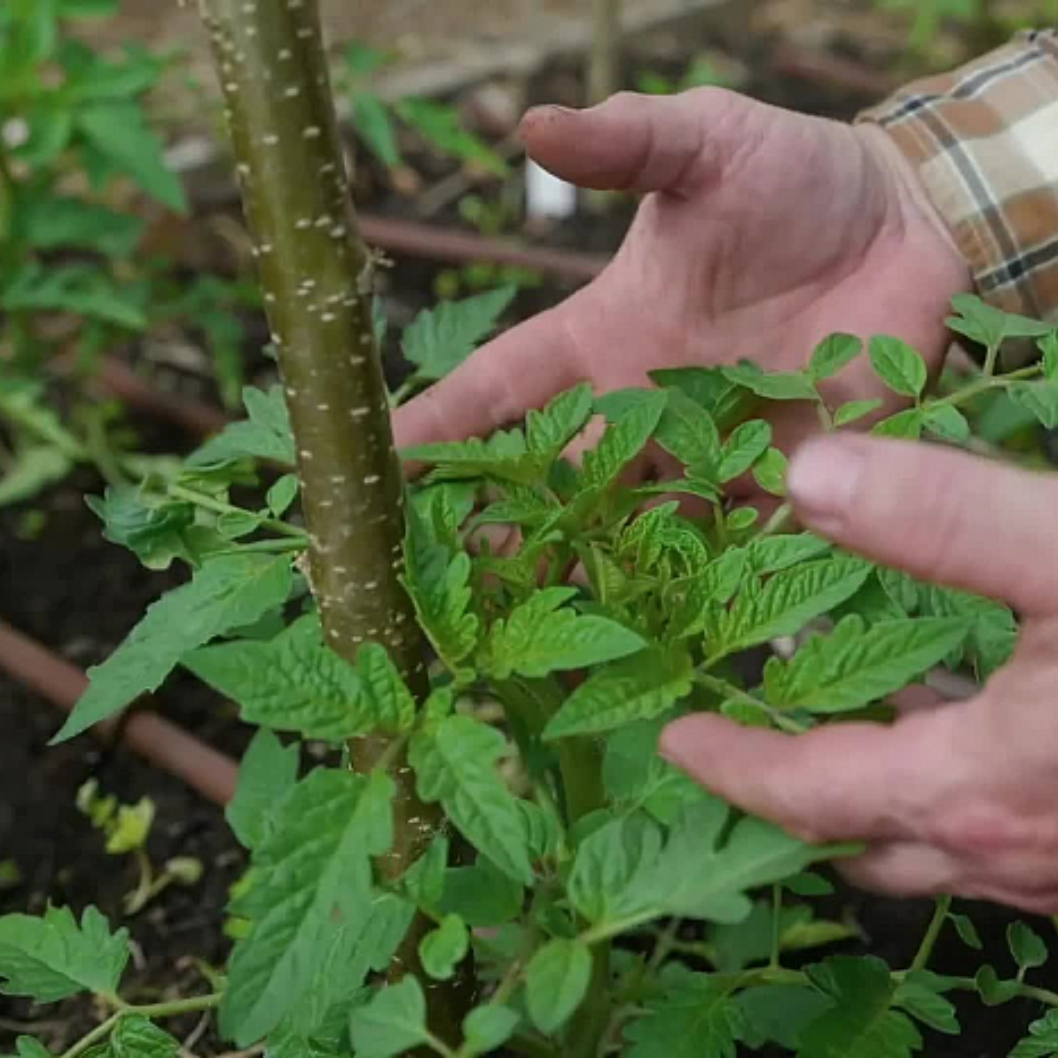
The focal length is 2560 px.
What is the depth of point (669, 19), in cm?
163.3
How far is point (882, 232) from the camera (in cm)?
84.9
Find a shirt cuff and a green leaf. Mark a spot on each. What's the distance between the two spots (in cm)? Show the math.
Shirt cuff: at (1029, 184), depth ≈ 85.1 cm
Green leaf: at (309, 900), depth ≈ 61.1 cm
Offset in the image plane ≈ 28.3 cm
Depth offset = 85.1 - 61.1 = 24.0 cm
Total distance = √(offset in the image plane² + depth offset²) = √(28.3² + 24.0²) = 37.1 cm
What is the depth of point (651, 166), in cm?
78.4
